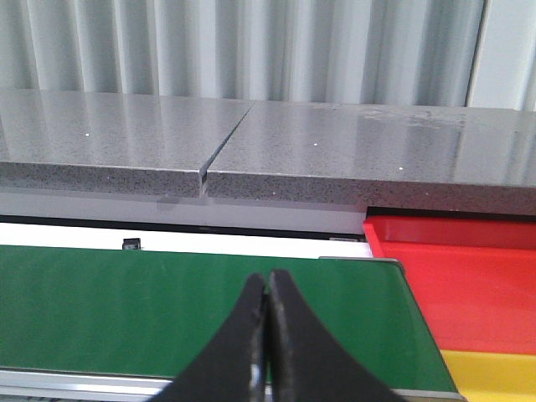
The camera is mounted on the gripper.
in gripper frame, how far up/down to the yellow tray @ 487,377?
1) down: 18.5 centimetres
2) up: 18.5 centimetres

1

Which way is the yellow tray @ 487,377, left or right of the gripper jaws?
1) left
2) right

2

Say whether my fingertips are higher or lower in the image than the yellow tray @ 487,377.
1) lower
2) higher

2

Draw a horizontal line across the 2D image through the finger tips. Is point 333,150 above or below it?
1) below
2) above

2

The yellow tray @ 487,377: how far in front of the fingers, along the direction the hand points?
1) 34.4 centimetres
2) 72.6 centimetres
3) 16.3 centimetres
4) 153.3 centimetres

3

